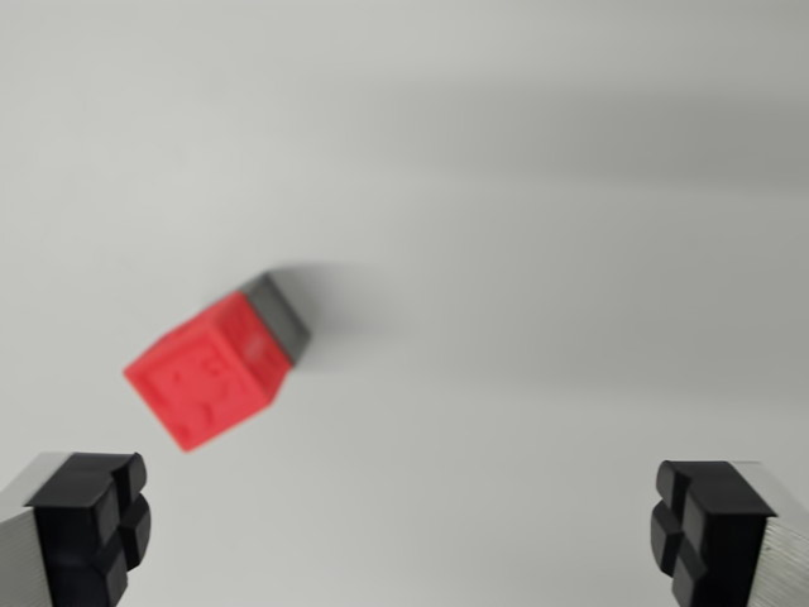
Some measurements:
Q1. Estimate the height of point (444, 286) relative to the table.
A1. 0.0 centimetres

